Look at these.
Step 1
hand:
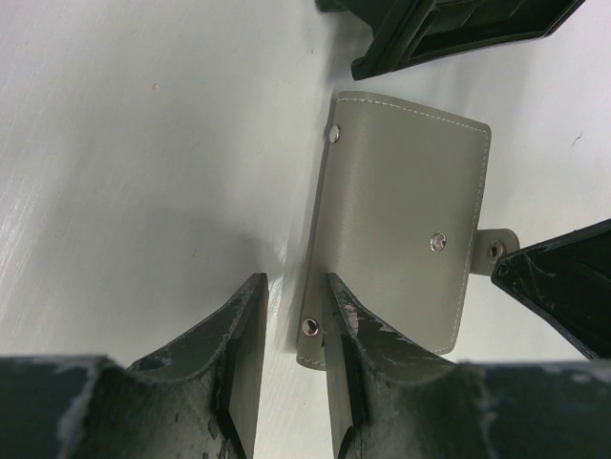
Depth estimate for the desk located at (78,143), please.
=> 109 millimetres
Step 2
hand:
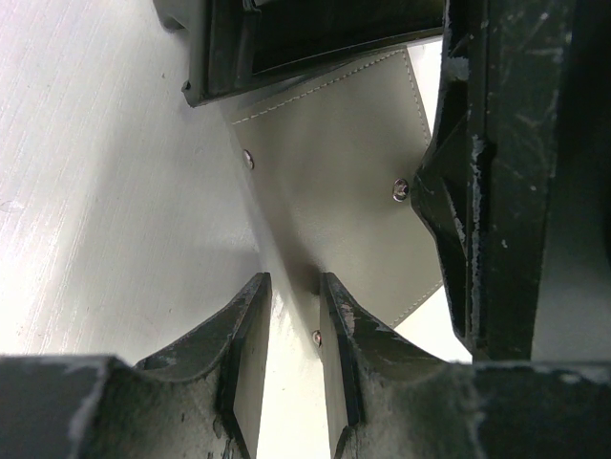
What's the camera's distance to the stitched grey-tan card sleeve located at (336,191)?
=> 153 millimetres
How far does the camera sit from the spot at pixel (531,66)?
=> 44 millimetres
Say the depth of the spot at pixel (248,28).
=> 95 millimetres
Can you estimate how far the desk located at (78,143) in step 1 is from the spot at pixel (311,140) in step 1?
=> 79 millimetres
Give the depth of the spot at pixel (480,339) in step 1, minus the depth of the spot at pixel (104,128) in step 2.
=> 137 millimetres
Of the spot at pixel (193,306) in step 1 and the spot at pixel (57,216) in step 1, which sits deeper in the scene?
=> the spot at pixel (193,306) in step 1
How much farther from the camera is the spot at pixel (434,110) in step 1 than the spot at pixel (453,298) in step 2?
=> 50 millimetres
